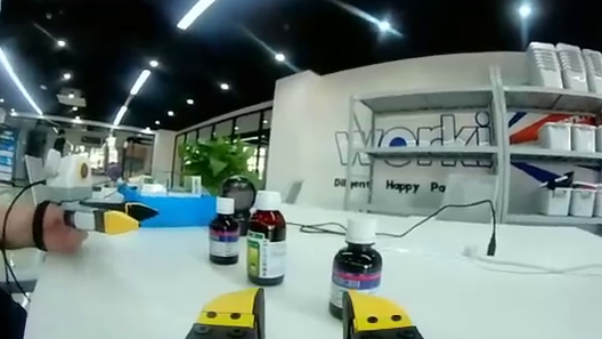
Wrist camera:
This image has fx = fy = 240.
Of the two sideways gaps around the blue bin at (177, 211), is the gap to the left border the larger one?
no
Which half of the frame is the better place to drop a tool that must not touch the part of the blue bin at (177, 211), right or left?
right
